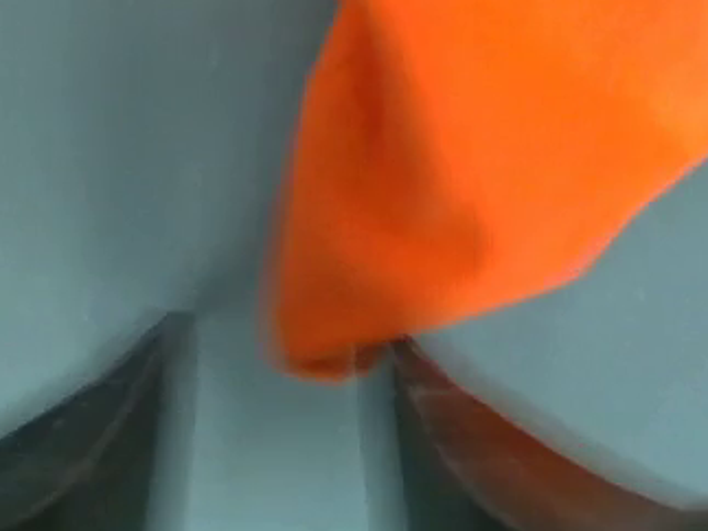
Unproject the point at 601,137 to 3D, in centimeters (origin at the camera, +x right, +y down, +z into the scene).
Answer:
(3.5, -1.9, 12.5)

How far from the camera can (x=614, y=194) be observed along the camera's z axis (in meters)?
0.130

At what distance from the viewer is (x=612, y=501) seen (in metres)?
0.076

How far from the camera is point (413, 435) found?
10.3 centimetres

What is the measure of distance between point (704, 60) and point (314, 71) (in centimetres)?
5.6

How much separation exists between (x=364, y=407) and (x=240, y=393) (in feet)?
0.078

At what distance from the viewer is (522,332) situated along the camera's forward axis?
0.540 ft

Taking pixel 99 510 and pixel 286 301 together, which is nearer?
pixel 99 510

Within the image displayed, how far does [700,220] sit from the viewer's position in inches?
6.38

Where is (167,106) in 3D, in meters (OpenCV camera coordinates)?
(-0.031, -0.027, 0.141)

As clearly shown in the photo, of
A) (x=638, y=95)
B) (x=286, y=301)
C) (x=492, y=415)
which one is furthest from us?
(x=286, y=301)

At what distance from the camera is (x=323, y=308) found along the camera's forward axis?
5.57 inches

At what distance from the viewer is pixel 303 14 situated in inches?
5.48

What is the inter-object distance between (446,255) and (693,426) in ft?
0.257

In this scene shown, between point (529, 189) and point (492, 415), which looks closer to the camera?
point (492, 415)

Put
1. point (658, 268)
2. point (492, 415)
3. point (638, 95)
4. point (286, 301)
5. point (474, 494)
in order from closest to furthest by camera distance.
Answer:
point (474, 494), point (492, 415), point (638, 95), point (286, 301), point (658, 268)

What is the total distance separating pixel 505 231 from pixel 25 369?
8.9 cm

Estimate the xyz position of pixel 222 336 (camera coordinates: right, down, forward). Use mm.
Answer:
(-24, 13, 156)

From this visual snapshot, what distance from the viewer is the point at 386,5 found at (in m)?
0.119

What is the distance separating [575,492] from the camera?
0.254 feet

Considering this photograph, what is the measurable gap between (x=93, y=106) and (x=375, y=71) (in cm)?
4.9

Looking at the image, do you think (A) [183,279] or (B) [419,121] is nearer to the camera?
(B) [419,121]

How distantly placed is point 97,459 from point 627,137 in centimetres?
8.5
